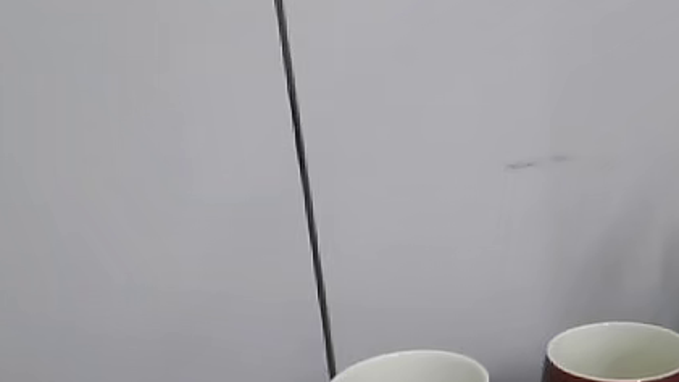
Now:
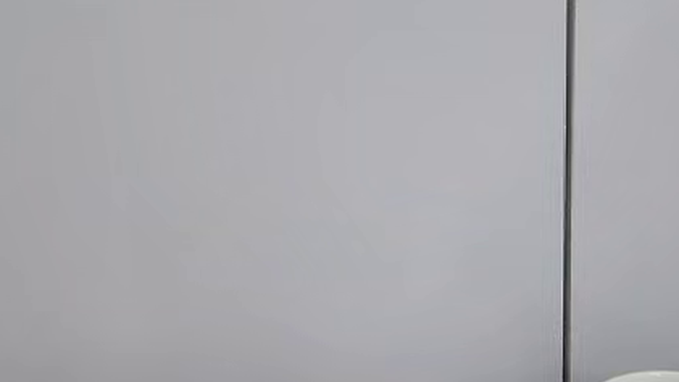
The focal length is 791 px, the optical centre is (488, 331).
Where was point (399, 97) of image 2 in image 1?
[123, 121]
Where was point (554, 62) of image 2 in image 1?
[272, 82]
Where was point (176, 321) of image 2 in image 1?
out of view
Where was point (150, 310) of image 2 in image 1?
out of view
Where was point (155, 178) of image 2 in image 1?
out of view
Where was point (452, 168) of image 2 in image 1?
[188, 185]
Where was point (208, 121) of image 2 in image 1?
out of view
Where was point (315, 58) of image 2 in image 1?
[31, 89]
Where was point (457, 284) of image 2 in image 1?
[210, 296]
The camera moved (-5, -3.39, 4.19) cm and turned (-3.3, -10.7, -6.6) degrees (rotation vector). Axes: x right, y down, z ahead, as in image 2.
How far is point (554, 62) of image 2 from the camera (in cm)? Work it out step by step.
Match in image 1: (272, 82)
Lens distortion: small
With the camera's turn undone = (272, 82) rotated by (3.3, 10.7, 6.6) degrees = (454, 24)
Parallax in x = 454 − 554 = -100 px
Pixels from centre = 454 − 488 = -34 px
Depth = (focal length × move right − pixels from centre × move ahead) / parallax = (791 × (-5) − (-34) × 4.19) / (-100) = (-3955 − (-142.46)) / (-100) = -3812.54 / (-100) = 38.1 cm
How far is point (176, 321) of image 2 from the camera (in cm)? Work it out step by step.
Match in image 1: out of view, so can't triangulate
Depth by eye ≈ 41.2 cm
